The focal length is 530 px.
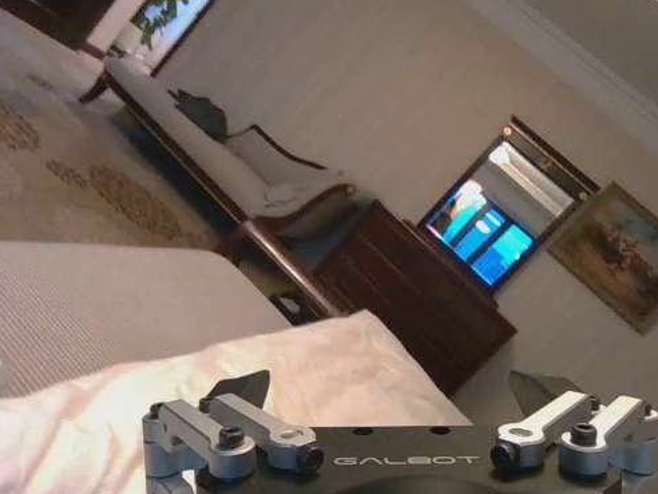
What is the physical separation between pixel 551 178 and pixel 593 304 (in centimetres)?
86.1

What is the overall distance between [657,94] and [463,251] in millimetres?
1500

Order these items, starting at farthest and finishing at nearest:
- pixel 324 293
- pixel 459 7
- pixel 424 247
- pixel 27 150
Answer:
pixel 459 7
pixel 424 247
pixel 27 150
pixel 324 293

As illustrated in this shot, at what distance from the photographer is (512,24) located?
3.50m

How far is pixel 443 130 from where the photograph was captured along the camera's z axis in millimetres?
3603

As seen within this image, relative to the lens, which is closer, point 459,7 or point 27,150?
point 27,150

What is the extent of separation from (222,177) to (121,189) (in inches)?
23.88

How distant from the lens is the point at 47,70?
3603 mm

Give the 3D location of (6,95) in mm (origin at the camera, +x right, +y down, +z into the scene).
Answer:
(-1649, -773, 2808)

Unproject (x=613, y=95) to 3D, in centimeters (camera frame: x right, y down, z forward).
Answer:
(184.0, -97.9, 330.6)

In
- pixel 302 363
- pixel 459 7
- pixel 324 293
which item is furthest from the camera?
pixel 459 7

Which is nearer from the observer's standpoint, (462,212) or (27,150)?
(27,150)

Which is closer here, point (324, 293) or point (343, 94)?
point (324, 293)

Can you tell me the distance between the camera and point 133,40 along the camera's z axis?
5318 millimetres

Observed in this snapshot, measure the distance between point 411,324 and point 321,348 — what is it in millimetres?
1981

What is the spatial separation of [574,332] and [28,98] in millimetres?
3531

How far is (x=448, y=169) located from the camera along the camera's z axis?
358.2 cm

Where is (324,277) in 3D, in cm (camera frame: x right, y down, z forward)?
(-2.4, 19.3, 329.6)

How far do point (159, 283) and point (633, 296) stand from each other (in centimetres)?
303.5

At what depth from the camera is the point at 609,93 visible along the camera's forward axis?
3.31 meters

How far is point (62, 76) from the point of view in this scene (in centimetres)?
373.6

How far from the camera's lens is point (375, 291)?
3.19 metres

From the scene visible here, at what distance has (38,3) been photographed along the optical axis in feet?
13.61
